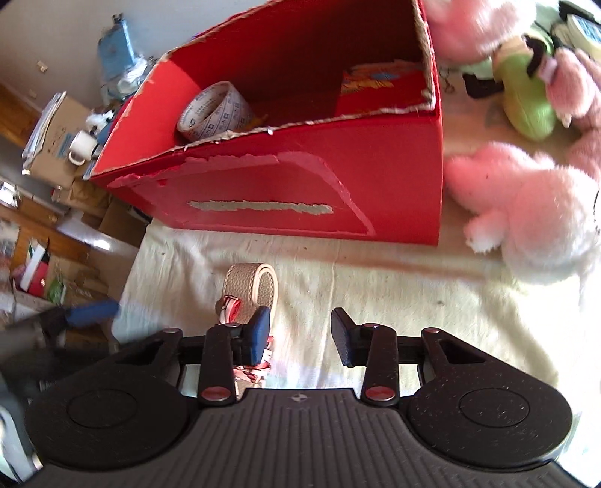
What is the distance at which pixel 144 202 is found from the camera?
24.6 centimetres

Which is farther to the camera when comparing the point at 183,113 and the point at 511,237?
the point at 183,113

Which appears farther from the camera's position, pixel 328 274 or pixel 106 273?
pixel 106 273

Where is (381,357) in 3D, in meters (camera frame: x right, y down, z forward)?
(0.023, 0.032, 0.072)

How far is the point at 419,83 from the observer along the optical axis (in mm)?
195

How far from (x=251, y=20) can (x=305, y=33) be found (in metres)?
0.06

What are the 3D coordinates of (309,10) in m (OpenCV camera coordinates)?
(0.008, -0.218, 0.195)

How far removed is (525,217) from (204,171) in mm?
191

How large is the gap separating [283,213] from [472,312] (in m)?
0.15

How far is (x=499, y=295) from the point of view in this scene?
157mm

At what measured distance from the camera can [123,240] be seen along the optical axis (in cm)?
122.5

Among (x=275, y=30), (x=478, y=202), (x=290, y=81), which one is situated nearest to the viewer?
(x=478, y=202)

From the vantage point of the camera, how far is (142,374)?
5.6 centimetres

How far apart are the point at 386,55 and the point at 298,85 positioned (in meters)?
0.12

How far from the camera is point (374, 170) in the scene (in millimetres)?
126

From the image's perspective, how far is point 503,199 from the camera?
137 millimetres

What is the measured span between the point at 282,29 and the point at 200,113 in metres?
0.16

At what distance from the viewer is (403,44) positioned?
20.6 centimetres

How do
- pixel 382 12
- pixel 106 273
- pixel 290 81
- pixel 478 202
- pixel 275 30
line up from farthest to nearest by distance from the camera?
pixel 106 273, pixel 290 81, pixel 275 30, pixel 382 12, pixel 478 202

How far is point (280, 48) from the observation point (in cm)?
24.8

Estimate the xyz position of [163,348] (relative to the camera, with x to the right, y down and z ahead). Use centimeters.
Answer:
(-4.1, 3.2, 7.3)

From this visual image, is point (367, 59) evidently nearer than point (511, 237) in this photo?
No

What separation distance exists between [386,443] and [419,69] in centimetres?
26.7
